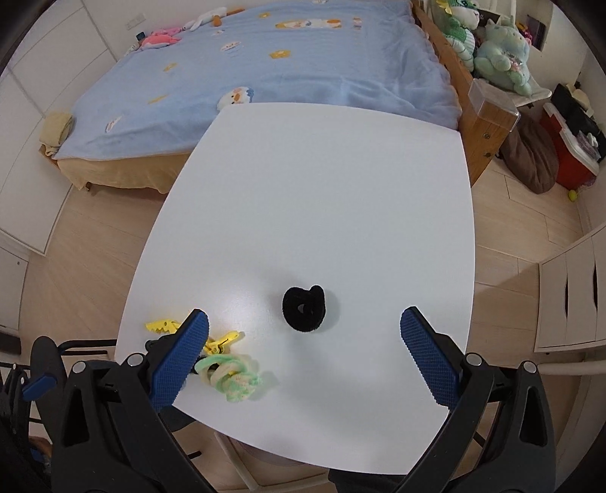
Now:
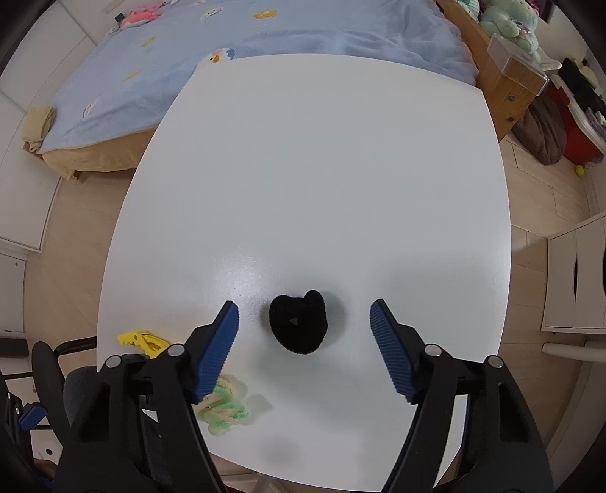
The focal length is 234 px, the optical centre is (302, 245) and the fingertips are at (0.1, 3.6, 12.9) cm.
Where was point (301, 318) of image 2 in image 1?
[306, 306]
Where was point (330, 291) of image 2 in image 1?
[328, 289]
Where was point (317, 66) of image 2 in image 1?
[324, 117]
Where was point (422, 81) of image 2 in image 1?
[408, 130]
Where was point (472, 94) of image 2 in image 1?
[451, 138]
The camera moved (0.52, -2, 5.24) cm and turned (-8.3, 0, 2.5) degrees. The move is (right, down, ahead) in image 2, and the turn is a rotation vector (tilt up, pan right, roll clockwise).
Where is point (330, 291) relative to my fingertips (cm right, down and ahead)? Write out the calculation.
Match in image 1: (328, 289)
Lens distortion: small
Without the rotation = (328, 289) rotated by (8.3, 0, -2.5) degrees = (329, 253)
Parallax in y = 253 - 291 = -38 px
Pixels from centre = 253 - 245 = 8 px
Depth = (focal length × move down - pixels from centre × move ahead) / parallax = (234 × (-2) - 8 × 5.24) / (-38) = (-468 - 41.92) / (-38) = -509.92 / (-38) = 13.4 cm
Right of the camera = (x - centre x) × depth / focal length = (330 - 302) × 13.4 / 234 = 1.6 cm
Down from the camera = (y - centre y) × depth / focal length = (291 - 245) × 13.4 / 234 = 2.6 cm
From the fingertips = (right, down, depth) - fingertips = (1.6, 2.6, 13.4) - (0.1, 3.6, 12.9) = (1.5, -1.0, 0.5) cm
Would the fingertips close on that exact spot? maybe
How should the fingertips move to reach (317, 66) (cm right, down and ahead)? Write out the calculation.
Match in image 1: (324, 117)
Lens distortion: too large to triangulate
Estimated depth ≈ 18.0 cm
Right of the camera ≈ 1.4 cm
Down from the camera ≈ -17.6 cm
From the fingertips = (right, down, depth) - fingertips = (1.4, -17.6, 18.0) - (0.1, 3.6, 12.9) = (1.3, -21.2, 5.1) cm
Would the fingertips close on that exact spot? no
